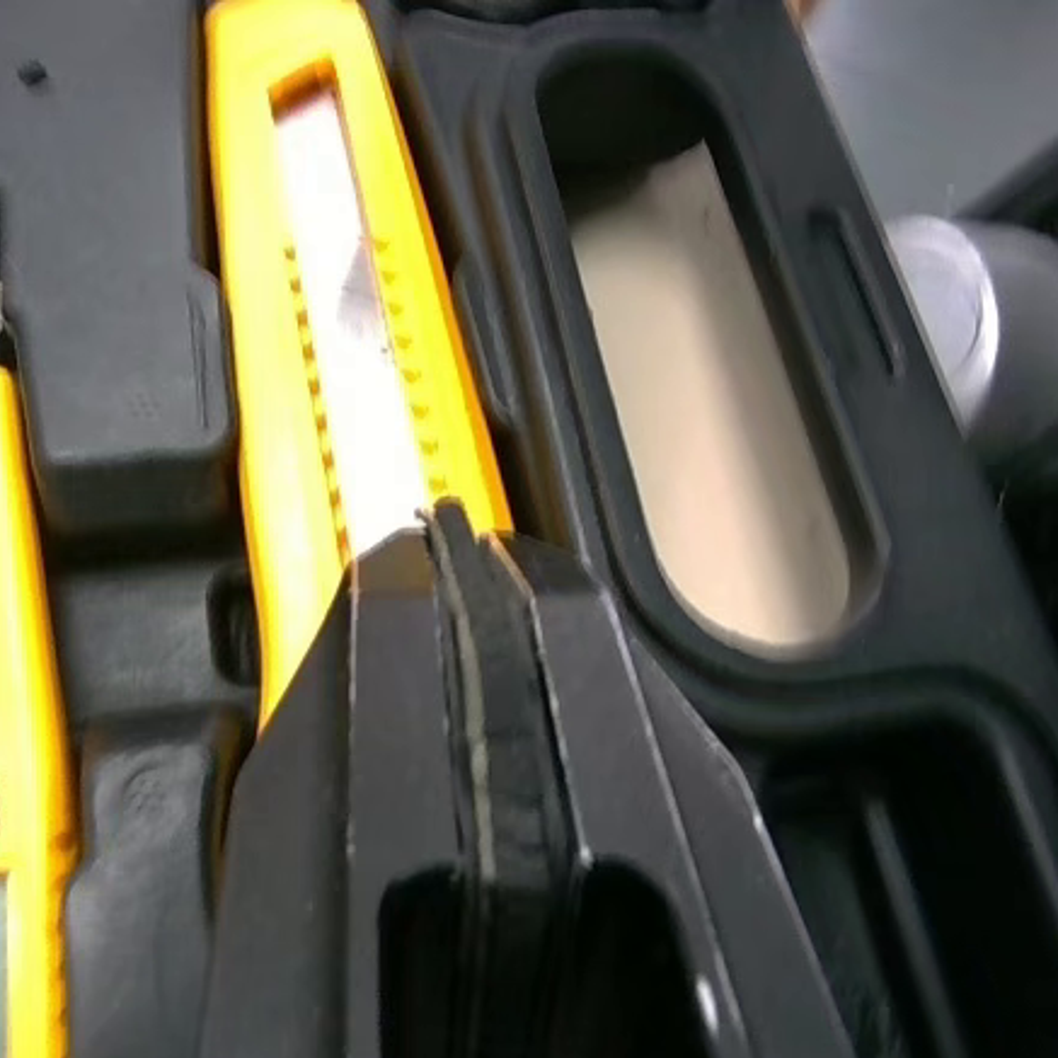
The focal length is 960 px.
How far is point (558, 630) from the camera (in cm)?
6.8
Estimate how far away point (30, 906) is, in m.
0.08
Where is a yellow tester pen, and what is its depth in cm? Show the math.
Location: (361, 410)
Opposite edges: (234, 358), (459, 338)
Size in the image = √((459 − 234)² + (358 − 338)²) = 226 px
True size ≈ 2.6 cm
Depth = focal length × true size / size in the image = 960 × 2.6 / 226 = 11.0 cm
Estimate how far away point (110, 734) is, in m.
0.09
